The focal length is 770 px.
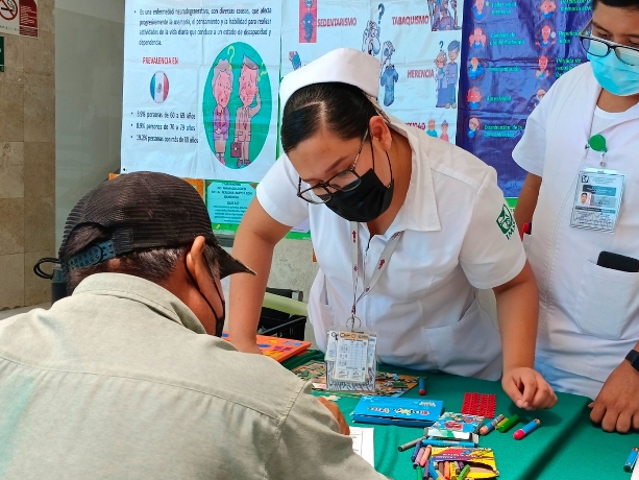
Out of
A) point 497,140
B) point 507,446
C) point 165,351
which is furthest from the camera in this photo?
point 497,140

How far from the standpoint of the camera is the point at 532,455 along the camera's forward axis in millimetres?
1371

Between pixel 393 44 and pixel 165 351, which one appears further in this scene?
pixel 393 44

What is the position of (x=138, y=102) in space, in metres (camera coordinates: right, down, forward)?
(-0.87, -0.66, 3.75)

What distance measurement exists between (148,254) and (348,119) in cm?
70

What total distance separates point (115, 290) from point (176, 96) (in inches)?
115

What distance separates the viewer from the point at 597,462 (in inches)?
54.3

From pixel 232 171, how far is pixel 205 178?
0.15 m

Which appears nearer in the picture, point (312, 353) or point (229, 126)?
point (312, 353)

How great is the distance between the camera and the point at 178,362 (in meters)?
0.81

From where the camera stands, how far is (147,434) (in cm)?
77

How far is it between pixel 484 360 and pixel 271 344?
1.82ft

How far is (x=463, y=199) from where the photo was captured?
1.70 m

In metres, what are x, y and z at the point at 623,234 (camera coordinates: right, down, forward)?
(0.71, -0.01, 1.78)

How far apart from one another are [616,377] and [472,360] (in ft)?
1.25

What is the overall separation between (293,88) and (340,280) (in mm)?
514

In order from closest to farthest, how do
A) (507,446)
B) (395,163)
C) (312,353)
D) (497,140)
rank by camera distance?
(507,446)
(395,163)
(312,353)
(497,140)

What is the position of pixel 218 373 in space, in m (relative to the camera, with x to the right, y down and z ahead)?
(-0.11, 0.14, 0.81)

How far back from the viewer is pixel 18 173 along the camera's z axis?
4630 millimetres

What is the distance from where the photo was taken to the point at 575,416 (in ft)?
5.22

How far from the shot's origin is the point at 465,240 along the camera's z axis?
1.70 meters

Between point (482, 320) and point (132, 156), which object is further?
point (132, 156)

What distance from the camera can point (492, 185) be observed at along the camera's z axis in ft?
5.64
